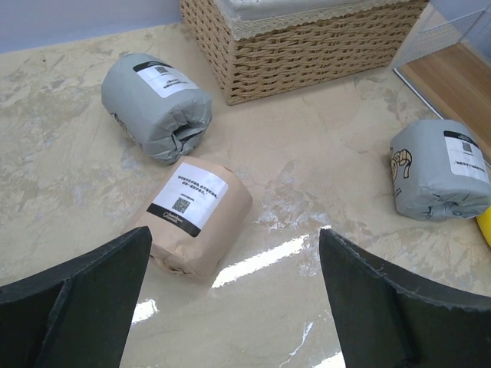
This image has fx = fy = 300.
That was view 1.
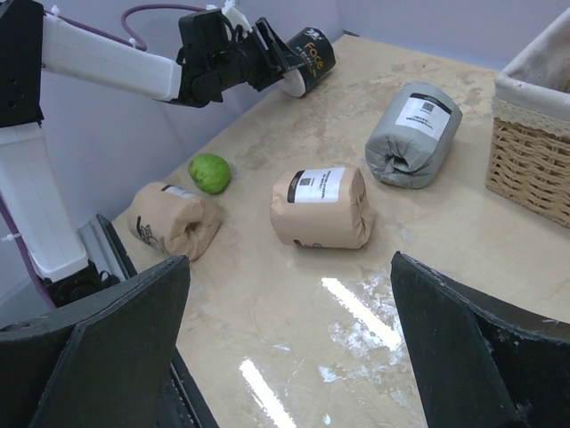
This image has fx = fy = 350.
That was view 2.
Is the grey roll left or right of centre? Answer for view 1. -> left
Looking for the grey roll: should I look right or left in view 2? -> right
